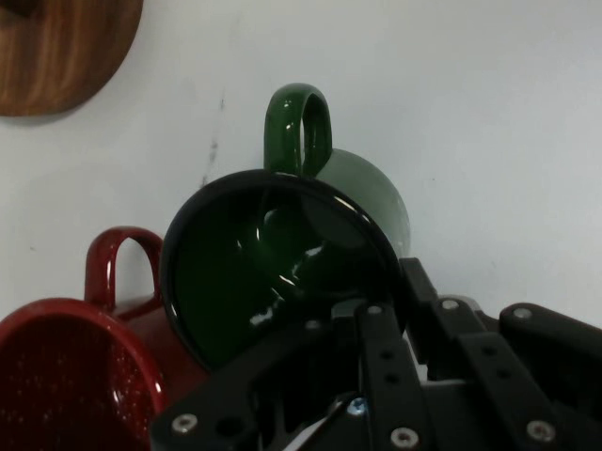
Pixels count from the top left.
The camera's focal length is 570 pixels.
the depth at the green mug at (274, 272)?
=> 0.229 metres
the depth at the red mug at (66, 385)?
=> 0.282 metres
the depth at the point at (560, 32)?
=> 0.245 metres
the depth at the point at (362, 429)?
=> 0.105 metres
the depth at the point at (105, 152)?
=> 0.318 metres
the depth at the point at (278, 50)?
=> 0.286 metres
